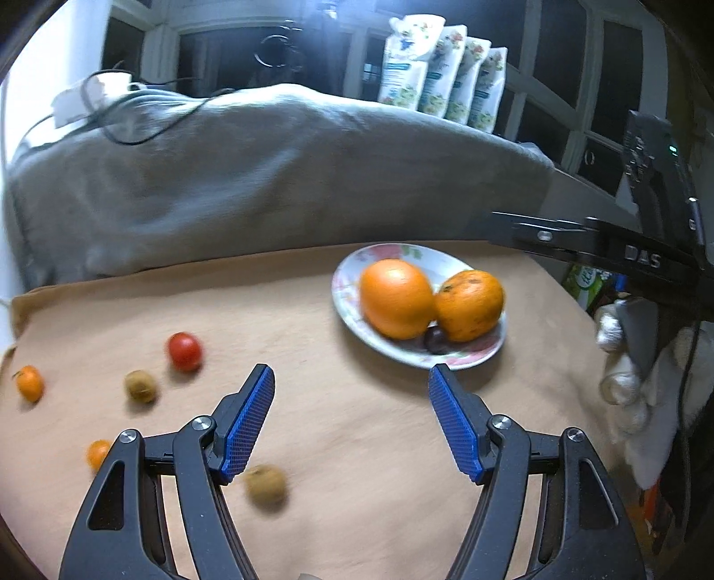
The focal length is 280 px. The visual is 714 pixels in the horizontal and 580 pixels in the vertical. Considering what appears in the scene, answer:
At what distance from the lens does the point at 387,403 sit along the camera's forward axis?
0.20 metres

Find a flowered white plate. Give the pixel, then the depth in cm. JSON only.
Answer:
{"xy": [352, 307], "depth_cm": 24.7}

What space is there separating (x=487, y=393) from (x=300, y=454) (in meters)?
0.17

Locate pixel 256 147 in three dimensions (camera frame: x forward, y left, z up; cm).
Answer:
(22.1, 9.0, 14.1)

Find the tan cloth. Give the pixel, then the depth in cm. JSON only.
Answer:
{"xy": [357, 468], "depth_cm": 16.0}

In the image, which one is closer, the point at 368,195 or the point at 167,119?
the point at 167,119

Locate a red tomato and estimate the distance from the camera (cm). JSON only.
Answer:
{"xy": [184, 350], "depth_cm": 18.4}

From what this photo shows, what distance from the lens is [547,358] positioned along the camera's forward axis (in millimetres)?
253

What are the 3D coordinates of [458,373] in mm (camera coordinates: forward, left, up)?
(229, -97, -70)

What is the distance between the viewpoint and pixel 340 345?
24.0 centimetres

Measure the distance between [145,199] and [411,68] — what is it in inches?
17.90

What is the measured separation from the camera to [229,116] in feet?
0.65

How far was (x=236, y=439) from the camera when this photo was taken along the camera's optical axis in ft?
0.23

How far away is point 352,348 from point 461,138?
0.28 m

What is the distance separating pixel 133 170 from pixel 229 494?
0.939 ft

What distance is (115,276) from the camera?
0.23m

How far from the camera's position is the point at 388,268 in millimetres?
232

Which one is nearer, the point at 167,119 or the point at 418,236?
the point at 167,119

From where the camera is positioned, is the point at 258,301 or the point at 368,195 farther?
the point at 368,195

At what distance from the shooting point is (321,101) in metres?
0.22
